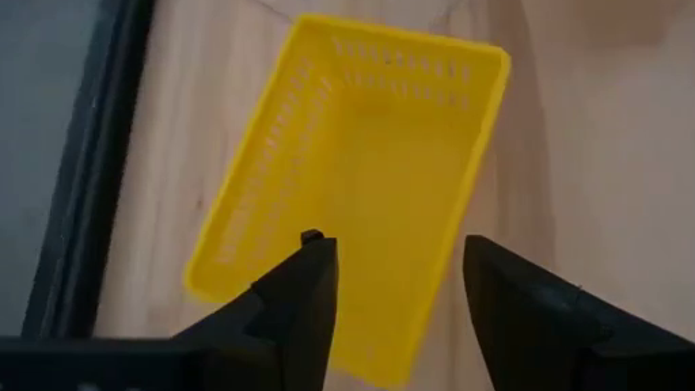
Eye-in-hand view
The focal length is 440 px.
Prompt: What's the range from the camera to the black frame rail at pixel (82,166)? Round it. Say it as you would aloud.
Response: Twenty-eight centimetres.

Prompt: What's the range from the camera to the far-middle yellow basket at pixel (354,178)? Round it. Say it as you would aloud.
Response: Twenty-five centimetres.

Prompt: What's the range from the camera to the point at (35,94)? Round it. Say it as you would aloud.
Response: One hundred fifty-six centimetres.

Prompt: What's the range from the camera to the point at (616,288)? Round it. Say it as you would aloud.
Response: Twenty centimetres.

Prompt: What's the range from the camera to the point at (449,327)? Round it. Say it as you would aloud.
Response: Twenty-two centimetres.

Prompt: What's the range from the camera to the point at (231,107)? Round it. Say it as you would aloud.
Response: Twenty-nine centimetres.

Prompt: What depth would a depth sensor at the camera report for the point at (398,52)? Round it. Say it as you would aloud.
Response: Twenty-one centimetres.

